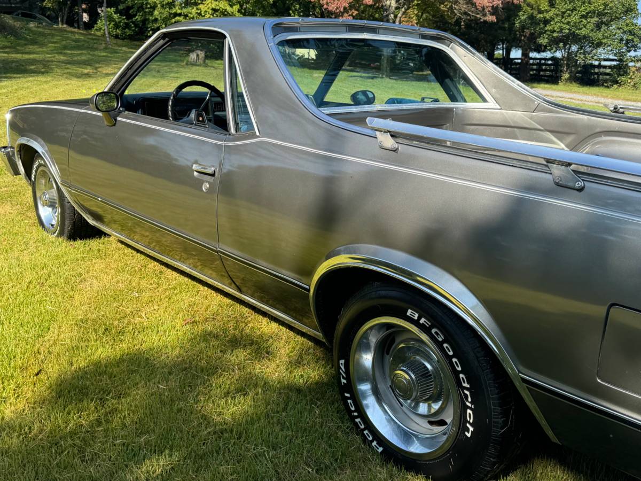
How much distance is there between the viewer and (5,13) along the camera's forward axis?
39.0 m

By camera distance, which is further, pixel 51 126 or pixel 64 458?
pixel 51 126

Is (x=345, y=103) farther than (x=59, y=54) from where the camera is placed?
No

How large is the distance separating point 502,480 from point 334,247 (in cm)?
111

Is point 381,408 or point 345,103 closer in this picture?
point 381,408

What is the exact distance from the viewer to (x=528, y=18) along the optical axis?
32344 millimetres

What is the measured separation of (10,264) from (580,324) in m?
3.86

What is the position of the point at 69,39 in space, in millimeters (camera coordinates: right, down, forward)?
(-13112, -10464, 29828)

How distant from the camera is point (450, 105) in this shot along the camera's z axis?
3.48 m

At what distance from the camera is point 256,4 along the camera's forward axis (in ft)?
91.3

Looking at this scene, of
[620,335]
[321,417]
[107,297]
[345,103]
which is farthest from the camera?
[107,297]

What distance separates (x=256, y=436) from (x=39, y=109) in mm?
3048

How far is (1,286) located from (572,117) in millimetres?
3746

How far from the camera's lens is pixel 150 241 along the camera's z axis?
3430mm

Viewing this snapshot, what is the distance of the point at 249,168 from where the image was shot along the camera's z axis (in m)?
2.50

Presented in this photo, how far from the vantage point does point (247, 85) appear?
265 cm

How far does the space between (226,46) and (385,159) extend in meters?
1.27

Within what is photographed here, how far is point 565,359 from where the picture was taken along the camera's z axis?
166 cm

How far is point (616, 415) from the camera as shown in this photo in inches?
62.6

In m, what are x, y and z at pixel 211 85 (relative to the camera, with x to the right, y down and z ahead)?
(-0.68, -0.96, 3.55)

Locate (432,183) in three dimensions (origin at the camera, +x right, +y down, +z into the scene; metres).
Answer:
(0.37, -0.19, 1.90)

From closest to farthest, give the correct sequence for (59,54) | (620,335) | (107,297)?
(620,335) → (107,297) → (59,54)

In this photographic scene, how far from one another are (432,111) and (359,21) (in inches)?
27.4
